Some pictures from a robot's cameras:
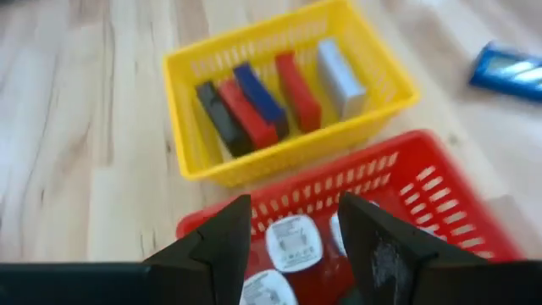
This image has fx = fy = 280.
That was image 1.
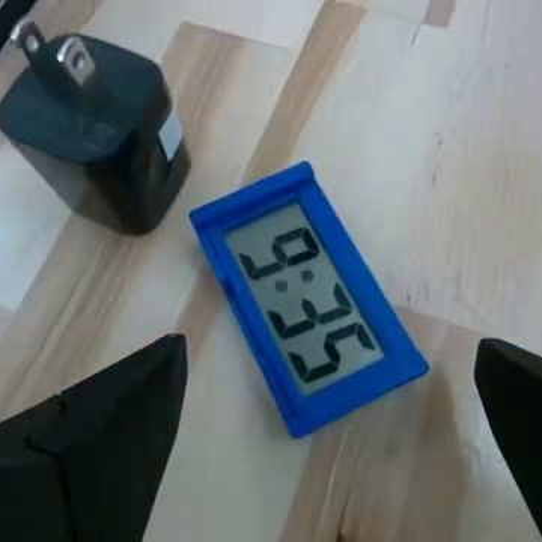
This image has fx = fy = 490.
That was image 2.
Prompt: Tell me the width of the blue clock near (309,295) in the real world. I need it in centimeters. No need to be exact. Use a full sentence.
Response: The blue clock near (309,295) measures 3 centimeters across.

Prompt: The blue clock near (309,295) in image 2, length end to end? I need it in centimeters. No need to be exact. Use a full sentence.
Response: In the real world, the longest dimension of the blue clock near (309,295) in image 2 is about 6 centimeters.

